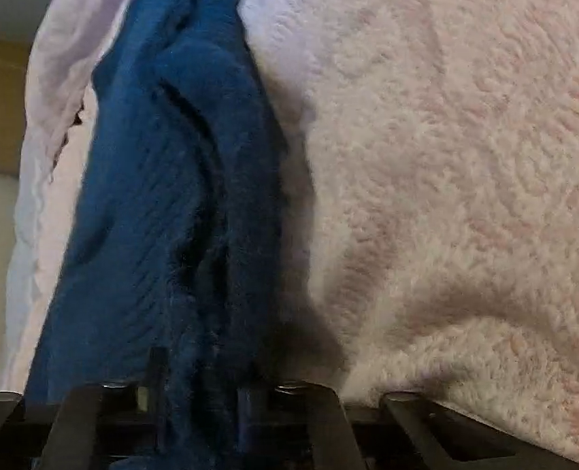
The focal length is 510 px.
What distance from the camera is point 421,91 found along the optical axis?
13.4 cm

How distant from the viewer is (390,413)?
0.086 meters

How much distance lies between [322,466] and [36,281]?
31.86 inches

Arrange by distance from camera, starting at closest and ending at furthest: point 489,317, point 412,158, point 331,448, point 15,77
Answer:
1. point 331,448
2. point 489,317
3. point 412,158
4. point 15,77

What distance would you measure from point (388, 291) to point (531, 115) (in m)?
0.057

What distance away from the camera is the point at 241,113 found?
0.170 metres

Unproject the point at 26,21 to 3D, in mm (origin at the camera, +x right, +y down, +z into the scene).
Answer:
(-1698, -1452, 2851)

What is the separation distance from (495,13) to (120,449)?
133 millimetres

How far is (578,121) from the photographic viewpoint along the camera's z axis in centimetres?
9.4

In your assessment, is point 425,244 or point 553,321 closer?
point 553,321

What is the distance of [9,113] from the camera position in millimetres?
1940

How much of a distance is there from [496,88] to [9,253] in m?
2.008

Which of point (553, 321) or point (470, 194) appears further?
point (470, 194)

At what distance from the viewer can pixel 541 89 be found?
10.3cm

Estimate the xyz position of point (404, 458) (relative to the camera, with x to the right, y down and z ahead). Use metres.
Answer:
(0.019, 0.035, 0.075)

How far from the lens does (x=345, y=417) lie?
3.38 inches

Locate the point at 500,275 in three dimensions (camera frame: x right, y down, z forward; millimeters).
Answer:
(46, 8, 103)

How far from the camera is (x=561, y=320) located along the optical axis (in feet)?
0.292

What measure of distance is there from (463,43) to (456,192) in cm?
4.2

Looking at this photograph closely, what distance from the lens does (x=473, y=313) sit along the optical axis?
10.8 cm

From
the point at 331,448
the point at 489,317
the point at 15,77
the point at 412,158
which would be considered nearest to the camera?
the point at 331,448

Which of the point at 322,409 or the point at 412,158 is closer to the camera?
the point at 322,409
